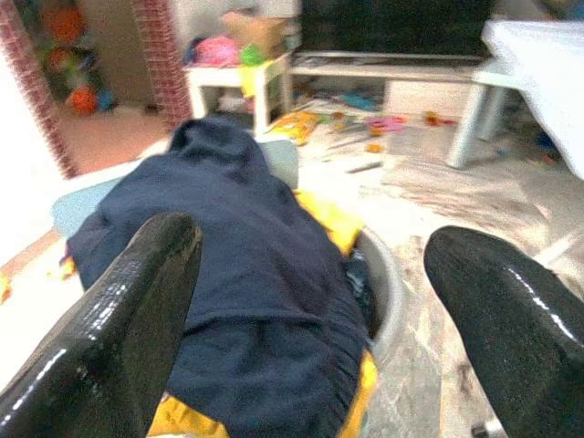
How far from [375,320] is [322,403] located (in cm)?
17.0

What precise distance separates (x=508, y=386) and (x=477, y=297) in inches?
0.71

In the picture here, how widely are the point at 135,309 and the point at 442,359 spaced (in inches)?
41.54

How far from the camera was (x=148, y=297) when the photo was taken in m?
0.067

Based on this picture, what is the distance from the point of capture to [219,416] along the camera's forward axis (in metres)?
0.216

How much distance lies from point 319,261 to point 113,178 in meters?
0.335

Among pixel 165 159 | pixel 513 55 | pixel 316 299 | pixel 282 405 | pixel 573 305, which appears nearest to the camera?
pixel 573 305

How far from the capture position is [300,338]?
25.6 cm

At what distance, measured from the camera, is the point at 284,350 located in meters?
0.251

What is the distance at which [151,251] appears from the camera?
7.5cm

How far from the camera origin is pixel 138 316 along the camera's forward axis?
0.208ft

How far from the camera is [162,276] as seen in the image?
0.073 metres

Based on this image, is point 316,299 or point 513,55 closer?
point 316,299

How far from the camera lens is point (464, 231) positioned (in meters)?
0.092

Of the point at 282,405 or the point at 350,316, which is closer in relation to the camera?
the point at 282,405

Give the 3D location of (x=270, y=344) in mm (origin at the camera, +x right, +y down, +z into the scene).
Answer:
(-16, 86, 252)

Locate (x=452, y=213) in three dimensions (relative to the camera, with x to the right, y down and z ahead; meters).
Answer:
(0.650, -0.022, 1.502)

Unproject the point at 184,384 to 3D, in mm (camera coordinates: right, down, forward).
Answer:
(-66, 100, 221)

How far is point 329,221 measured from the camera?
492 mm

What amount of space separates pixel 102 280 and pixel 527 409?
0.262ft

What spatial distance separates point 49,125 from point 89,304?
151.8cm

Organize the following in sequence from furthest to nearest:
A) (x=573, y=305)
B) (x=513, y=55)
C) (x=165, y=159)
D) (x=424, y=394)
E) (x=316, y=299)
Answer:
(x=424, y=394)
(x=513, y=55)
(x=165, y=159)
(x=316, y=299)
(x=573, y=305)

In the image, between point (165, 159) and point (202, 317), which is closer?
point (202, 317)
